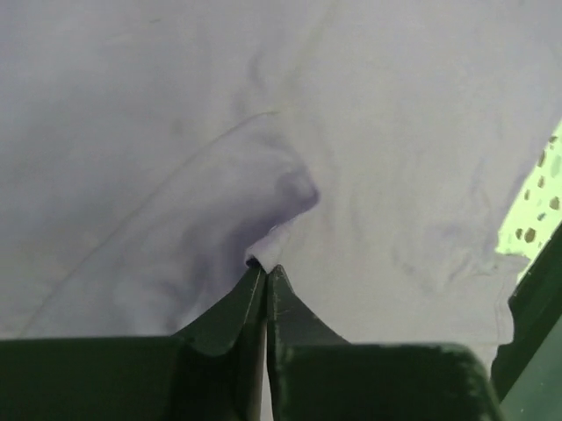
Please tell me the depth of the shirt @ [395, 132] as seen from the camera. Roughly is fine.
roughly 20cm
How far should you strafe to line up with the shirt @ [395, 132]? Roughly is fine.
right: 7cm
